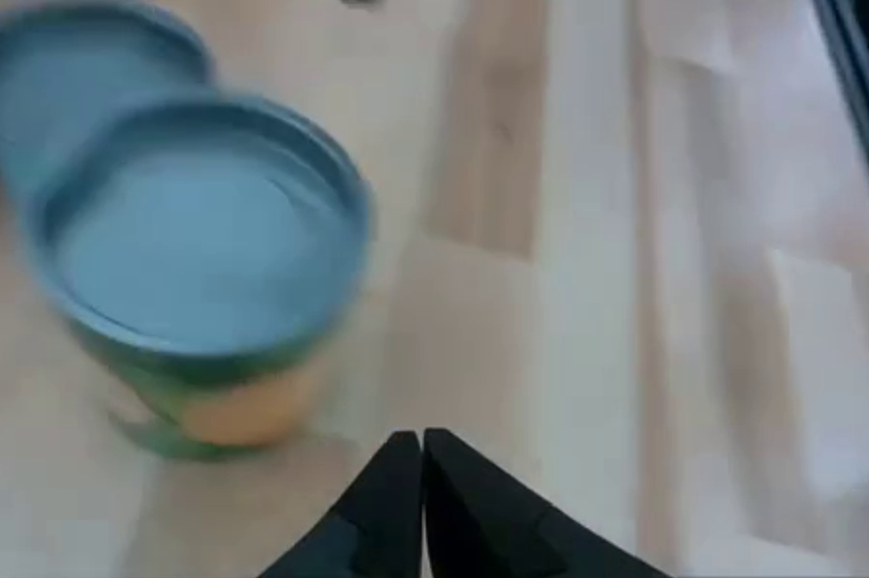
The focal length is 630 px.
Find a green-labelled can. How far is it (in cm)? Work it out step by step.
Position in the image: (198, 227)
Opposite edges: (82, 342), (367, 189)
Span in pixels = sqrt((367 - 82)^2 + (342 - 189)^2) = 323 px
Actual span: about 6.2 cm
Distance = focal length * actual span / span in pixels = 630 * 6.2 / 323 = 12.1 cm
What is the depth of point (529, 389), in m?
0.178
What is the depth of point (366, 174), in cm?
20.7
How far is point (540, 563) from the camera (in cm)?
6.1
